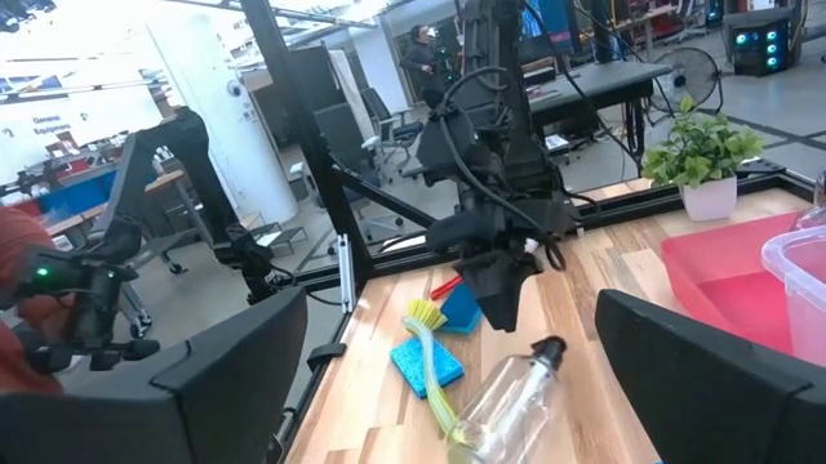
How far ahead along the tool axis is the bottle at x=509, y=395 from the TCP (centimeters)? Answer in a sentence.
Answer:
To be level with the bottle at x=509, y=395, the gripper must still advance 21.9 centimeters.
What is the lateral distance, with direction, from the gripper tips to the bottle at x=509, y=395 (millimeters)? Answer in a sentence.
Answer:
Compared with the fingertips, the bottle at x=509, y=395 sits off to the side by 79 millimeters to the right.
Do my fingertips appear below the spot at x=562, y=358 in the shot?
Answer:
No.
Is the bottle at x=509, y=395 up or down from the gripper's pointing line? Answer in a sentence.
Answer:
In the gripper's frame, pointing straight at the bottle at x=509, y=395 requires the gripper to move down.
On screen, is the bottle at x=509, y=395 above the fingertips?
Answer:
No.
